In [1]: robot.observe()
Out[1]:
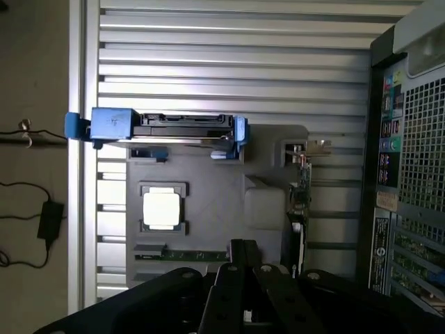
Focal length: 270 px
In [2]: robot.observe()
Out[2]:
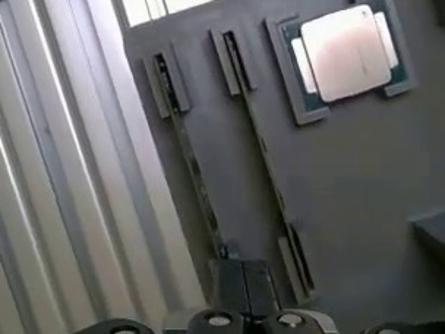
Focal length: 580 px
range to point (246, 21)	11.7 inches
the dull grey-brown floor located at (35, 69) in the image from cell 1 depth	46.8 inches
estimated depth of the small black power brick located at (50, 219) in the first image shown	46.8 inches
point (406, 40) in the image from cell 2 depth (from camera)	11.9 inches
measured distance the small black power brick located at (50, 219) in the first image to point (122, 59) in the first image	44.0 inches
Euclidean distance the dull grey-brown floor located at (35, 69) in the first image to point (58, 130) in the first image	11.3 inches
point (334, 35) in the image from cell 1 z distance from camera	12.8 inches
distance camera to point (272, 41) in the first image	12.9 inches
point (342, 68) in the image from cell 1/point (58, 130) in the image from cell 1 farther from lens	Point (58, 130) in the image from cell 1
